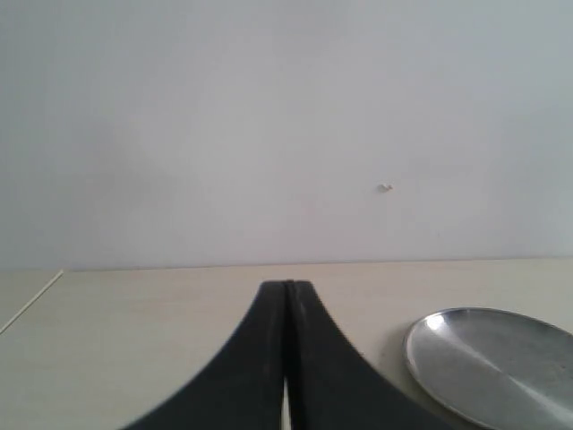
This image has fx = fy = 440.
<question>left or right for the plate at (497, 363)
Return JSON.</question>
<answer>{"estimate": "right"}</answer>
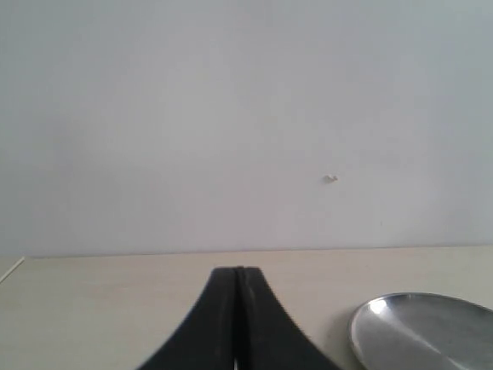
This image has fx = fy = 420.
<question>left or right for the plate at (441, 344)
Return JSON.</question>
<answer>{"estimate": "right"}</answer>
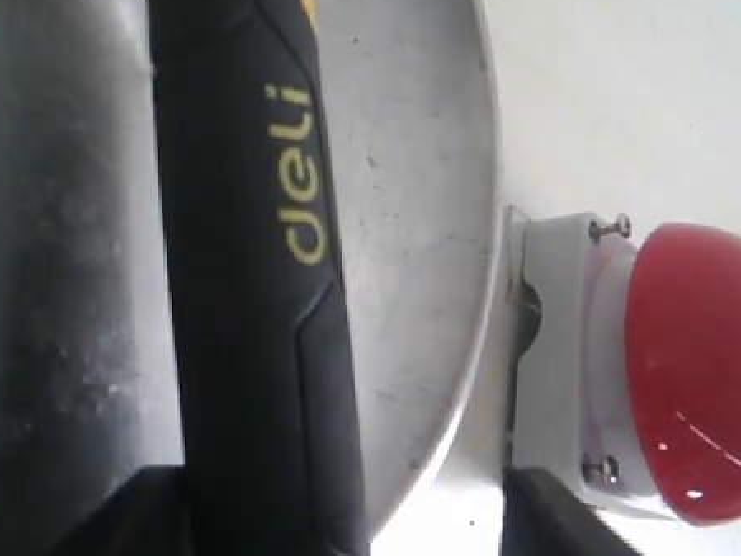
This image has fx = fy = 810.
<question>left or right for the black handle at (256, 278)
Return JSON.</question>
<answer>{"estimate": "left"}</answer>
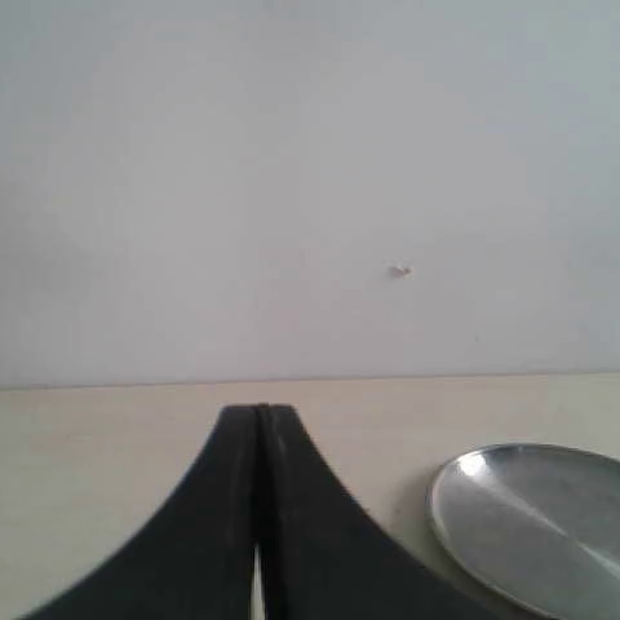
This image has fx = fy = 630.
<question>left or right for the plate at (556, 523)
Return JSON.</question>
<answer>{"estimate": "right"}</answer>
